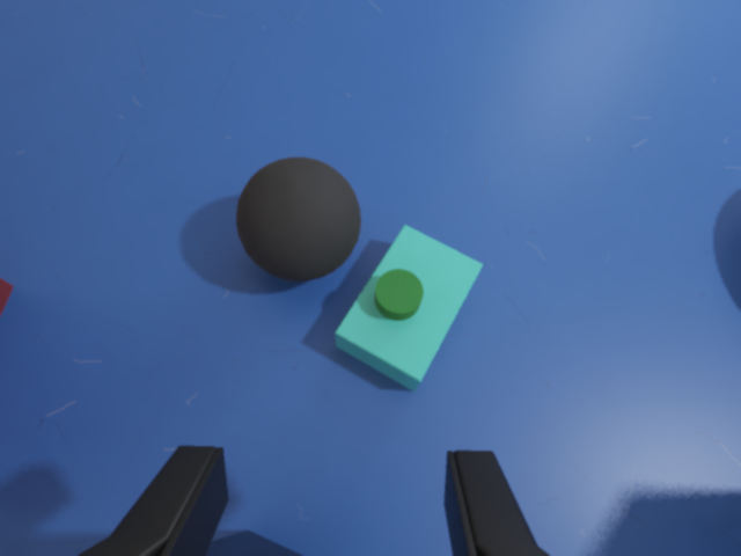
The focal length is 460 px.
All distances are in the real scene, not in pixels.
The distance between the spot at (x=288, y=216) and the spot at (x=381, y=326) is 61 mm.
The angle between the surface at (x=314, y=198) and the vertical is 67°.
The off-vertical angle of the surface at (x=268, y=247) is 28°.
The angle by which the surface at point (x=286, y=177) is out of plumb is 81°.
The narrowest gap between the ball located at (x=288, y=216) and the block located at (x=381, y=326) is 14 mm.
